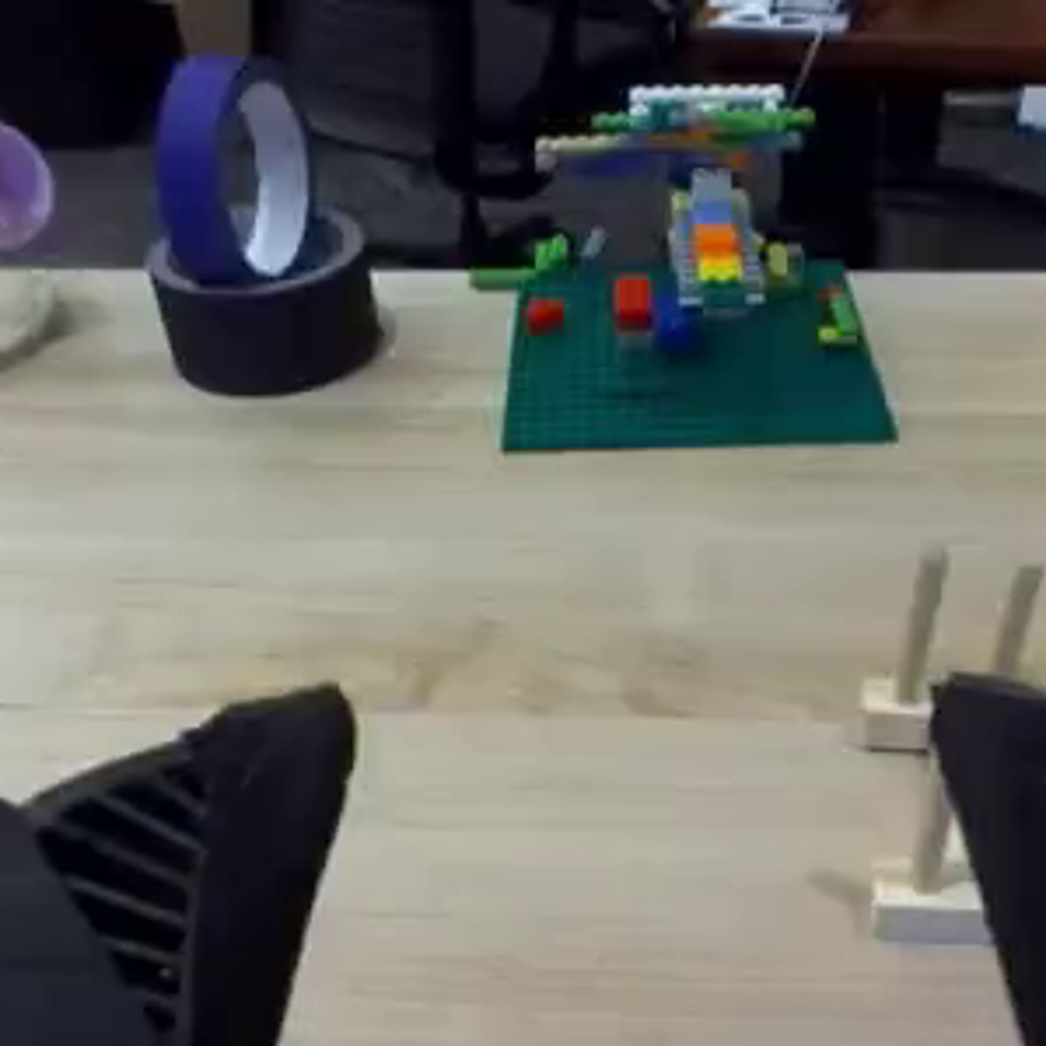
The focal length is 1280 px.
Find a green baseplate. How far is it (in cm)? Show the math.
Position in the image: (771, 386)
Endpoints: (511, 359), (867, 354)
Size in pixels = √((867 - 511)² + (359 - 354)²) = 356 px
Actual size ≈ 15.8 cm
Distance from the camera = focal length · actual size / size in pixels = 1280 · 15.8 / 356 = 56.8 cm
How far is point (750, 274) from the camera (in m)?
0.487
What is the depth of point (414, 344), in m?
0.587
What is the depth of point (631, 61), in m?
2.088
